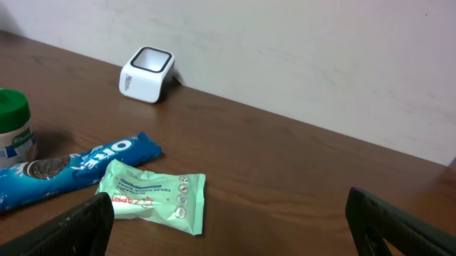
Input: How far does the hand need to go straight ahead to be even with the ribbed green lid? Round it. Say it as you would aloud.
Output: Six inches
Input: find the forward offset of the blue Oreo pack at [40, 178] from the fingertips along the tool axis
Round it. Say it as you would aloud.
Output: Five inches
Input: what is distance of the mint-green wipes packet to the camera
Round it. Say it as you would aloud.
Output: Ten inches
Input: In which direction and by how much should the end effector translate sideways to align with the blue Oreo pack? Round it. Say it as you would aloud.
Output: Left: eight inches
